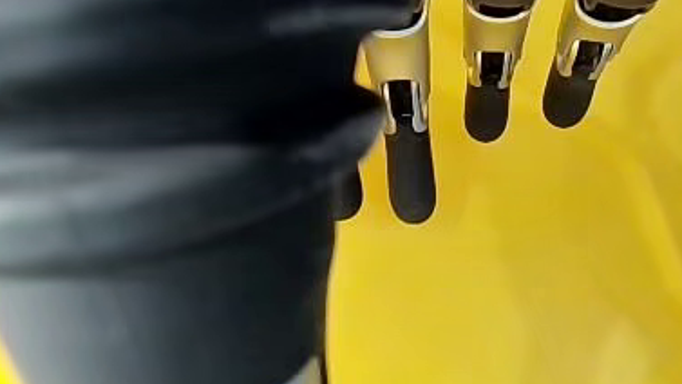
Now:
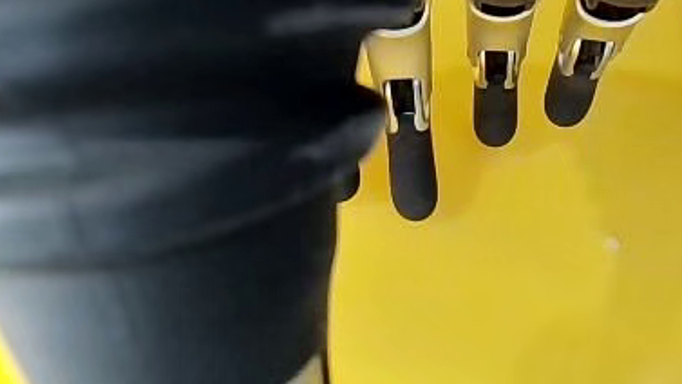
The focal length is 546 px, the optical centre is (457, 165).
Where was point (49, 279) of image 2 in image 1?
on the gripper
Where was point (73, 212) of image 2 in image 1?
on the gripper
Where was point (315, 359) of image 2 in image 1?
on the gripper
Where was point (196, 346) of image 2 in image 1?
on the gripper
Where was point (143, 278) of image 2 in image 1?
on the gripper
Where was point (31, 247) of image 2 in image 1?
on the gripper
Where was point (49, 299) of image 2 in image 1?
on the gripper
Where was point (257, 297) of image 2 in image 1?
on the gripper
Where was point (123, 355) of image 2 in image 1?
on the gripper
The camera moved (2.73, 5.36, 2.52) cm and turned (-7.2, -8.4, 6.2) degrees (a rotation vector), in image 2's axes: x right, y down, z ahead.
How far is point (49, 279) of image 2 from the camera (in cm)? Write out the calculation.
In image 1: it moves with the camera, so can't triangulate
Depth: about 5.1 cm
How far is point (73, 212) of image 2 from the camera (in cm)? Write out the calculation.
In image 1: it moves with the camera, so can't triangulate
Depth: about 4.8 cm
